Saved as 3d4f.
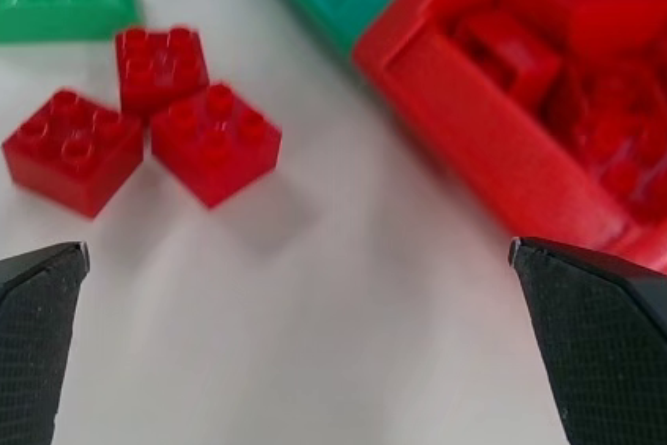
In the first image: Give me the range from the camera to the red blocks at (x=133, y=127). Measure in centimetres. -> 20.2 cm
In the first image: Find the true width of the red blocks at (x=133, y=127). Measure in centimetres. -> 3.6 cm
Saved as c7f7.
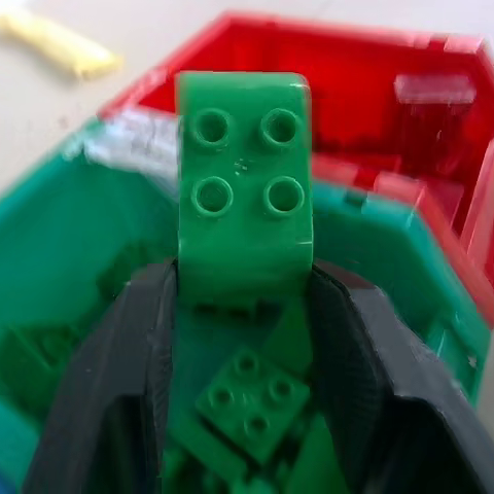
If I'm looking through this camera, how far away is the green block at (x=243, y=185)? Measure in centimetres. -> 9.3 cm
